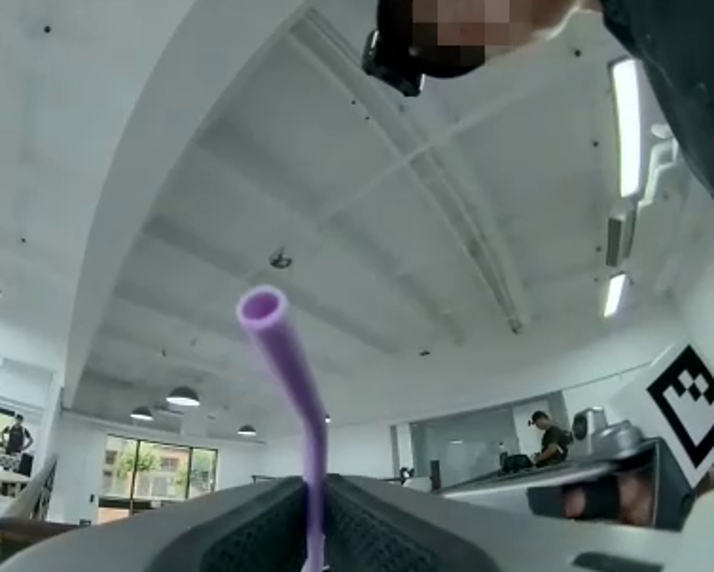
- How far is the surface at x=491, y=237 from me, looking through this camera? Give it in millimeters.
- About 3177 mm from the camera.
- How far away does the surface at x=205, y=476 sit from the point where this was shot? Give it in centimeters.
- Maybe 501.1 cm.
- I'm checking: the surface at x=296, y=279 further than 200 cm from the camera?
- yes
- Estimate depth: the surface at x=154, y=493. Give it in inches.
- Estimated at 172.2 in.
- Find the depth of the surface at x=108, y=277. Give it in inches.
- The camera is 49.6 in from the surface at x=108, y=277.
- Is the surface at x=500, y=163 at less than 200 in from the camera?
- yes
